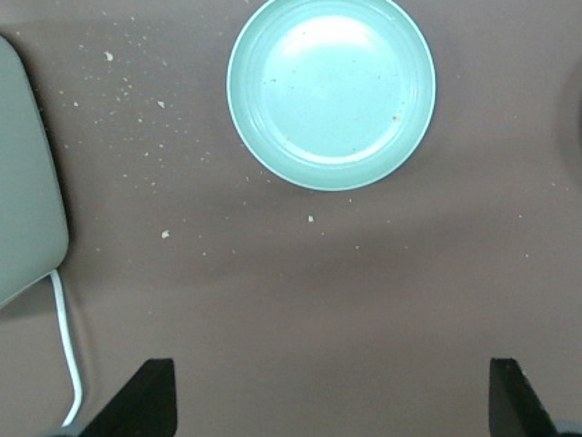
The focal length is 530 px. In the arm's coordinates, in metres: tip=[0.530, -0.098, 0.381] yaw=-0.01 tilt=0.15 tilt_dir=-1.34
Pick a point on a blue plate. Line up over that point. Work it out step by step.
Blue plate: pixel (331, 85)
Spot straight below the gripper: (343, 143)
Offset right in the picture ≈ -0.011 m
Offset up in the picture ≈ 0.058 m
Picture right, in the arm's axes = (cos(yaw), sin(yaw)) = (cos(-0.01), sin(-0.01)) = (1.000, -0.010)
Picture up, in the arm's axes = (-sin(yaw), cos(yaw)) = (0.010, 1.000)
Move = offset right * picture right + offset up * picture up = -0.011 * (1.000, -0.010) + 0.058 * (0.010, 1.000) = (-0.010, 0.058) m
New position = tip + move = (0.530, -0.098) + (-0.010, 0.058) = (0.520, -0.040) m
Length of the move = sqrt((-0.010)^2 + 0.058^2) = 0.059 m
Lined up to begin with (within 0.02 m)? 0.059 >= 0.02, so no
